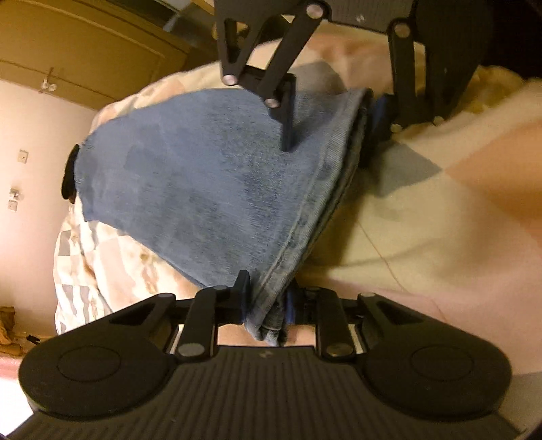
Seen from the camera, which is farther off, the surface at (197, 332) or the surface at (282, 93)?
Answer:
The surface at (282, 93)
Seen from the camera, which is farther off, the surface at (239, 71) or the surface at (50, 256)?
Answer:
The surface at (50, 256)
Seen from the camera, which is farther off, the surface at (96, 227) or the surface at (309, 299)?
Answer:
The surface at (96, 227)
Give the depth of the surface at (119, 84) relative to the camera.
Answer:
144.0 cm
